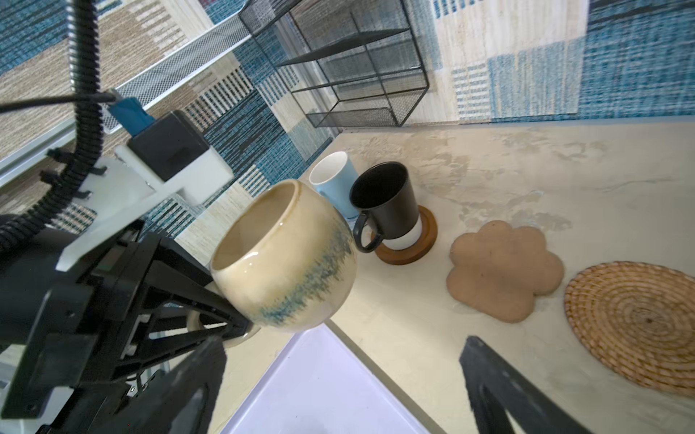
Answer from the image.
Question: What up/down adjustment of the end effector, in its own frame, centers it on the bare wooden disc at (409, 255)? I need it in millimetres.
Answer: You'd move 129 mm down.

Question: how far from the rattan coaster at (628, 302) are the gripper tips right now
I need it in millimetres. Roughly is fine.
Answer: Distance is 291 mm.

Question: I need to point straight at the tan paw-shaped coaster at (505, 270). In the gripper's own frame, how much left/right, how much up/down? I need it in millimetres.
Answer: You'd move 196 mm right and 100 mm down.

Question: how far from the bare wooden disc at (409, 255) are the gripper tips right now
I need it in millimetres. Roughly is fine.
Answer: Distance is 288 mm.

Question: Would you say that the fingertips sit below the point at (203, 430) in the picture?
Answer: No.

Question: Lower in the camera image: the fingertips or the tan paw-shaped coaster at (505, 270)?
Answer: The fingertips are lower in the camera image.

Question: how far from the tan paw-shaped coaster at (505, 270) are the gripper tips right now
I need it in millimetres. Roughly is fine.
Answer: Distance is 276 mm.

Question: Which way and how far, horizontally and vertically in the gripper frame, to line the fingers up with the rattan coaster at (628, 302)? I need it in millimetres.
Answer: Go 262 mm right and 80 mm down.

